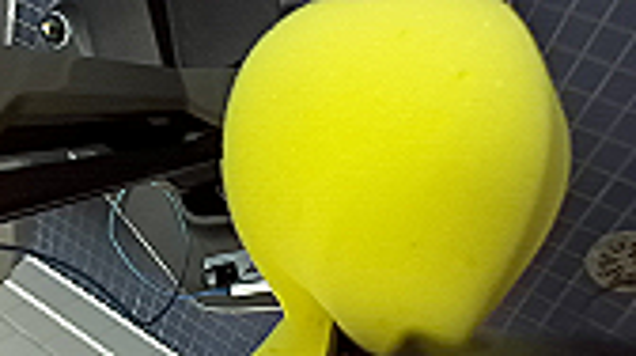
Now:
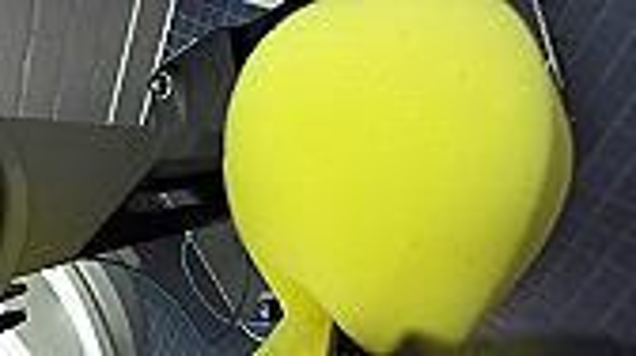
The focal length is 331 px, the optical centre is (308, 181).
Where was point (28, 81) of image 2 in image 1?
out of view
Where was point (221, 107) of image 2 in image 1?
[136, 52]
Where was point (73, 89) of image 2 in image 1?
out of view
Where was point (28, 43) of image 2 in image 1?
out of view
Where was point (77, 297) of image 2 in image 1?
out of view
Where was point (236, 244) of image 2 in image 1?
[172, 210]
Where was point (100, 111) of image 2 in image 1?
out of view
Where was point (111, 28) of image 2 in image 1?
out of view
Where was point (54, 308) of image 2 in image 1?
out of view
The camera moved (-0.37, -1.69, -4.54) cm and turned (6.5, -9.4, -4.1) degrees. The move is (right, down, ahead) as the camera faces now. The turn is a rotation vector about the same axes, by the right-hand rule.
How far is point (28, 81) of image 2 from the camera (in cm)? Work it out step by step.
In image 1: out of view, so can't triangulate
Depth by eye ~ 92.5 cm
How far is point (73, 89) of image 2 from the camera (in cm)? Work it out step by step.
In image 1: out of view, so can't triangulate
Depth by eye ~ 102.0 cm
